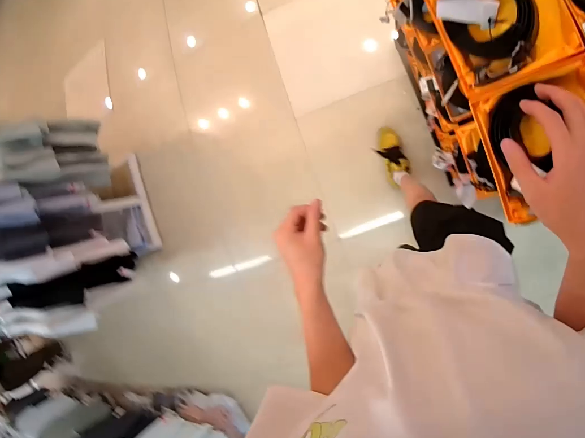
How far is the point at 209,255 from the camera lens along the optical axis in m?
1.953

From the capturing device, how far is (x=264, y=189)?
1711mm

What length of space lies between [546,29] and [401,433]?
42.1cm

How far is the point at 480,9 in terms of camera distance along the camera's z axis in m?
0.275

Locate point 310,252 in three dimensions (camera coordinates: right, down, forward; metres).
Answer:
(0.025, 0.047, 0.489)

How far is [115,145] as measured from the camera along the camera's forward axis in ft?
7.213

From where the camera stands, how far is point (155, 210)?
2.066 m

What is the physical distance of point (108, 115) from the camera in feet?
7.261

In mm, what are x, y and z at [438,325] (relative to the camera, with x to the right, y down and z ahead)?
(155, 122, 350)

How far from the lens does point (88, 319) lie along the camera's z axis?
1.148m

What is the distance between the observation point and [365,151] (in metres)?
1.456

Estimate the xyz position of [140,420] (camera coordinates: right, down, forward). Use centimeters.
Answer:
(-101.7, 126.2, 176.7)

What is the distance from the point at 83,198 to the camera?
151.4cm
